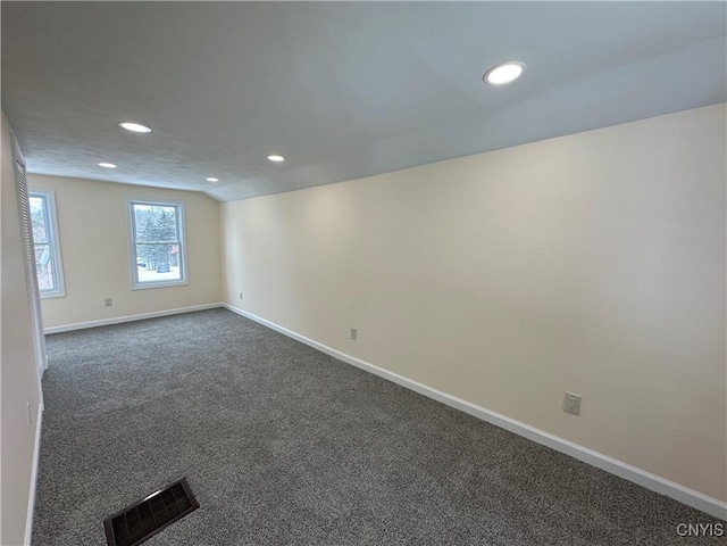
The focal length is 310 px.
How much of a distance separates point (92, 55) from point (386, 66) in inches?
49.0

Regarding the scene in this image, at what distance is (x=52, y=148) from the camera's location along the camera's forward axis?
2775mm

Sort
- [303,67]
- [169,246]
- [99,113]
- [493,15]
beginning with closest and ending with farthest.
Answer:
1. [493,15]
2. [303,67]
3. [99,113]
4. [169,246]

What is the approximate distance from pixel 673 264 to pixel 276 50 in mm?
2190

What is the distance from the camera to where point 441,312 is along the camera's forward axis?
2.65m

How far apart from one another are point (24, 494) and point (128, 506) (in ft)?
1.46

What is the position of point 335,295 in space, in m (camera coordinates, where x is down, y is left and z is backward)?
(0.26, 0.33, -3.63)

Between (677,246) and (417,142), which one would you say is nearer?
(677,246)

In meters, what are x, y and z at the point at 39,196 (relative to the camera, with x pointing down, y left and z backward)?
(-1.02, 4.33, -4.09)

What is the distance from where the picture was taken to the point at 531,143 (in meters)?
2.03

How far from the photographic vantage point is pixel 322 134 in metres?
2.29

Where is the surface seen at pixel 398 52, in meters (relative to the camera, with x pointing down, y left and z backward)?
(-0.90, -0.14, -1.26)

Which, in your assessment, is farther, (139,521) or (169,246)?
(169,246)

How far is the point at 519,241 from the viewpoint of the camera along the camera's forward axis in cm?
214

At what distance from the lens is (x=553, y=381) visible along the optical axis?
81.4 inches

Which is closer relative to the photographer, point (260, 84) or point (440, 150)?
point (260, 84)

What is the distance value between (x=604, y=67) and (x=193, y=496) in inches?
118

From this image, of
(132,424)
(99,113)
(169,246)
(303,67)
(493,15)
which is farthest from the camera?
(169,246)

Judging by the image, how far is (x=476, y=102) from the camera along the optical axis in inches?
68.3

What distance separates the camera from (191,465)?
1934mm

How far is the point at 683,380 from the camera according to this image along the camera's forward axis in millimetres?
1634

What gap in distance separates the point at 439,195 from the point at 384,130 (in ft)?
2.33

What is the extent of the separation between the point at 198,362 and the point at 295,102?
9.94ft
